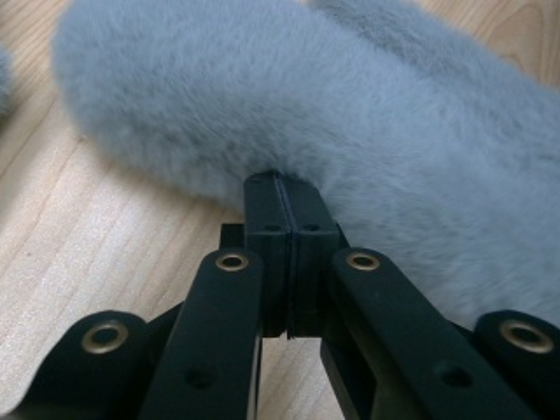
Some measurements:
> I need to know which of the spot at (550, 39) and the spot at (144, 100) is farther from the camera.
The spot at (550, 39) lies farther out.
> Please tell me the depth of the spot at (69, 109) as seen from the camera.
Estimated at 12.0 cm.
> What distance is the spot at (153, 307) from the camera at?
It's about 10.6 cm away.
> What's the distance from my viewpoint to the spot at (84, 72)?
Roughly 10.0 cm.
